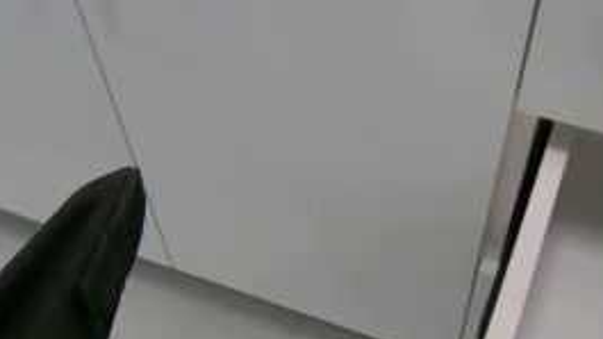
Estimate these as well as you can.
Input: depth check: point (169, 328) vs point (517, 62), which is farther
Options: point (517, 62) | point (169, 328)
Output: point (169, 328)
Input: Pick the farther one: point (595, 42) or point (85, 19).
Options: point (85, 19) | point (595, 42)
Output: point (85, 19)
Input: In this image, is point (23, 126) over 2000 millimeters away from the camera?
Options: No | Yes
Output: No
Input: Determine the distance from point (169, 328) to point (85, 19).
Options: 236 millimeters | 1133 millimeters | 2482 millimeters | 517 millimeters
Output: 517 millimeters
